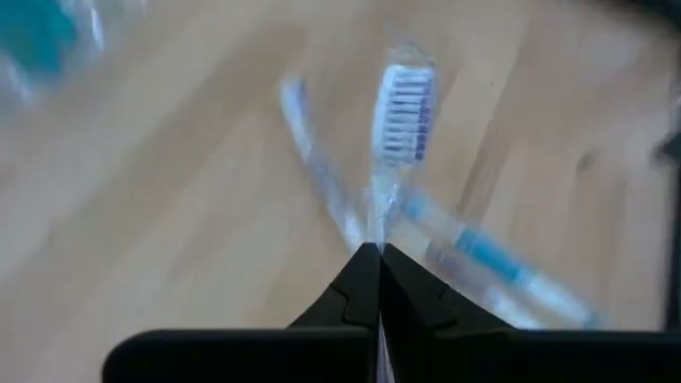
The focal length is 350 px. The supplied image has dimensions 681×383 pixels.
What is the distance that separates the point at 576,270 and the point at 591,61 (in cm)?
24.3

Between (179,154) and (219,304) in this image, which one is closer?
(219,304)

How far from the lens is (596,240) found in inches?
11.13

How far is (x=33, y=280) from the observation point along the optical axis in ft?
0.674

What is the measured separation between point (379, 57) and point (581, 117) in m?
0.207

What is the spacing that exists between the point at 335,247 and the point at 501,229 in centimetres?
13.4

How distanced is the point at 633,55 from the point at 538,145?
0.656ft

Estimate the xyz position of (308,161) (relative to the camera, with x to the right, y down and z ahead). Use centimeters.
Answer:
(-2.7, -2.6, 26.7)

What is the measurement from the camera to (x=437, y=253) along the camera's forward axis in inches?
9.88

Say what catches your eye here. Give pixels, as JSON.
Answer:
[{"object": "wrapped toothbrush", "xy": [401, 117]}]

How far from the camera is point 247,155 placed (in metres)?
0.260

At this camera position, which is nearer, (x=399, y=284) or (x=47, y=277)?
(x=399, y=284)

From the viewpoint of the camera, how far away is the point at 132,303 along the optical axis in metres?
0.210

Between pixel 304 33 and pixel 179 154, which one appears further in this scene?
pixel 304 33

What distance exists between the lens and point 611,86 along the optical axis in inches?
14.13

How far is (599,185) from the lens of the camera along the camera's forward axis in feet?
1.003

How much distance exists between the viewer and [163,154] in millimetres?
249

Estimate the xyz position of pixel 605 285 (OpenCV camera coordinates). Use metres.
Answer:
(0.207, 0.071, 0.268)
